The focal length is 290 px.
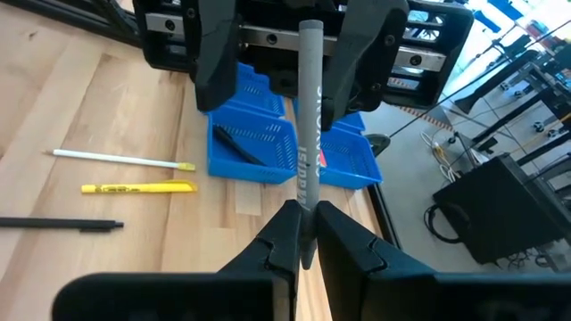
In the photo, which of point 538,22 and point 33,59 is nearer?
point 33,59

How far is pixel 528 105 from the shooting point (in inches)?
105.50

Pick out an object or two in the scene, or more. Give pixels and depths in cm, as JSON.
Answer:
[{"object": "dark pen", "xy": [234, 147], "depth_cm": 47.9}, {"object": "grey pen", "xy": [307, 134], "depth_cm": 9.5}]

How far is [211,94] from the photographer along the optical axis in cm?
10.8

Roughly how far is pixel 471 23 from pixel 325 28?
0.073m

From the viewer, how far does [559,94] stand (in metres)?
2.302

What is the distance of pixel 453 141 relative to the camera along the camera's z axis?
3213 millimetres

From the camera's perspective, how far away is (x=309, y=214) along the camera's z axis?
0.100 meters

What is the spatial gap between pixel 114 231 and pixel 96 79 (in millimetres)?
251

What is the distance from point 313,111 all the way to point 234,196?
0.364m

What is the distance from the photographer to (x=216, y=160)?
15.86 inches

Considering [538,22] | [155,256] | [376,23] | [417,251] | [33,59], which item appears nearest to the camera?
[376,23]

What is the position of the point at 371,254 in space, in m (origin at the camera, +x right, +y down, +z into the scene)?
(0.021, 0.021, 0.067)

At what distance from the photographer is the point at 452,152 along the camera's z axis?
3030mm

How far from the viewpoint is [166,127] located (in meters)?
0.454

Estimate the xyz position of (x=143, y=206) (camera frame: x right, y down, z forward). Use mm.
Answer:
(-178, 55, 367)

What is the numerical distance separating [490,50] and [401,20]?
5.345 m

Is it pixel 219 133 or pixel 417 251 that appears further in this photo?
pixel 417 251
